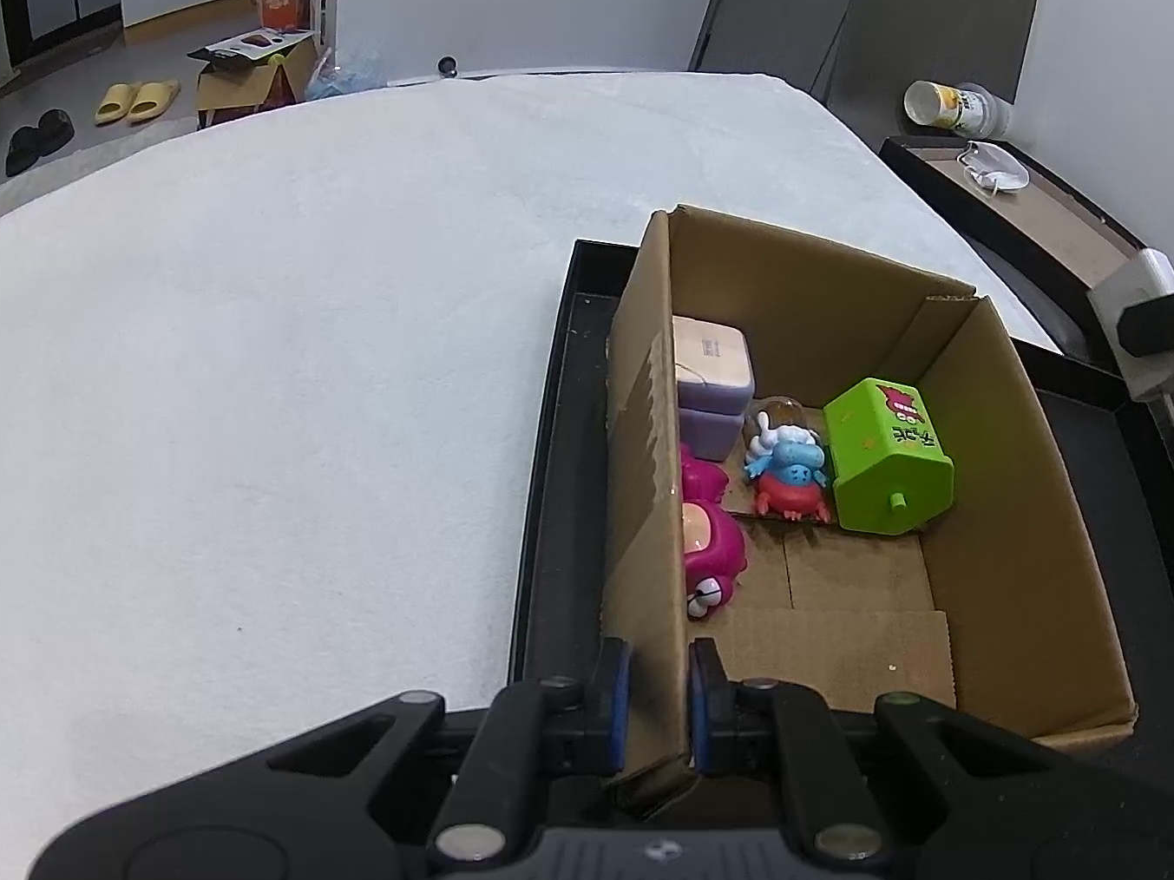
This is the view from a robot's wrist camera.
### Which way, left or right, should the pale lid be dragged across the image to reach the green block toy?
Right.

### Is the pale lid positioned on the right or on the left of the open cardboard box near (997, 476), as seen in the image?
Left.

